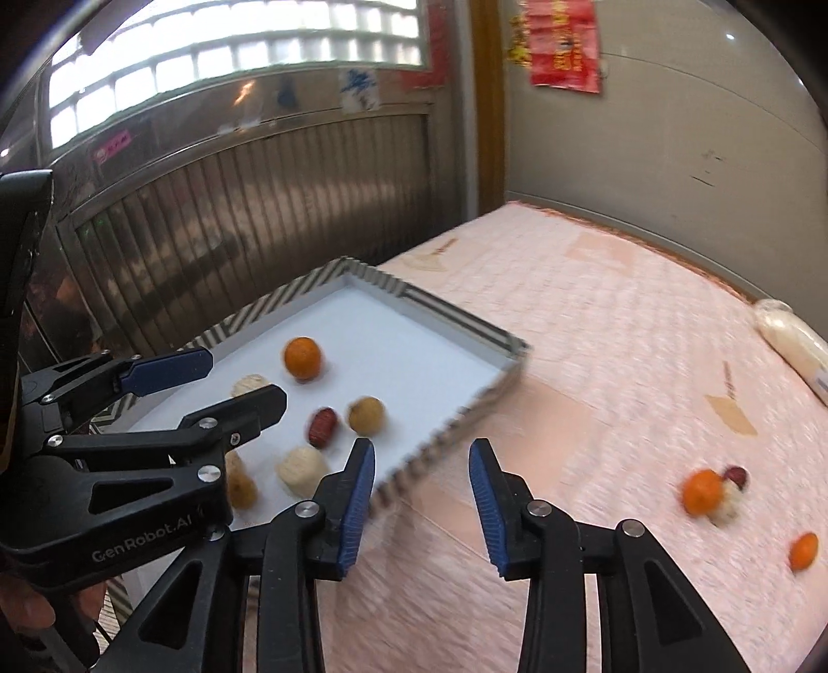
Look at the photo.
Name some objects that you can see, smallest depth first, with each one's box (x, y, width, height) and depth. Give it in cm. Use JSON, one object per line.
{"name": "white garlic bulb", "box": [276, 446, 54, 53], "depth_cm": 17.1}
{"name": "brown round fruit", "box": [348, 397, 38, 40], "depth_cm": 19.4}
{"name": "red date", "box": [307, 407, 31, 42], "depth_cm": 19.8}
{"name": "orange fruit", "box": [283, 337, 39, 44], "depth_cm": 23.0}
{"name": "white shallow box", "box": [95, 258, 433, 347], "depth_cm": 24.9}

